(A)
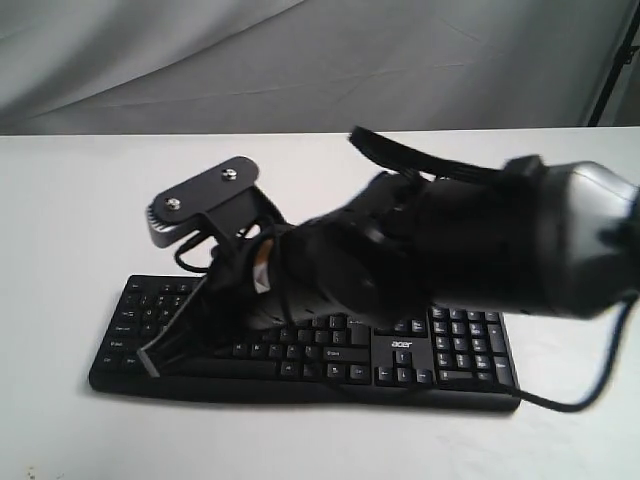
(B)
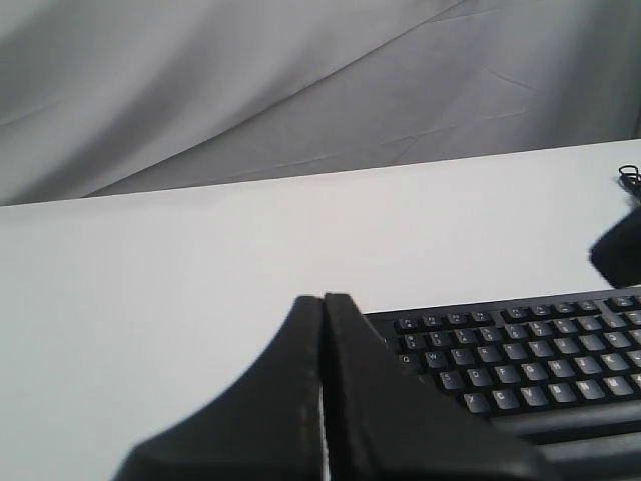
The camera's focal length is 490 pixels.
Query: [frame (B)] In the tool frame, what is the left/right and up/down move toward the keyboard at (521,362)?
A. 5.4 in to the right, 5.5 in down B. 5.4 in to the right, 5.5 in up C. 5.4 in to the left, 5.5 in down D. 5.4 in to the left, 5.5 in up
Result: A.
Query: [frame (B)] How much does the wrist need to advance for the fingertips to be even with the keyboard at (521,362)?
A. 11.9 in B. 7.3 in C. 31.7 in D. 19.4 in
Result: B.
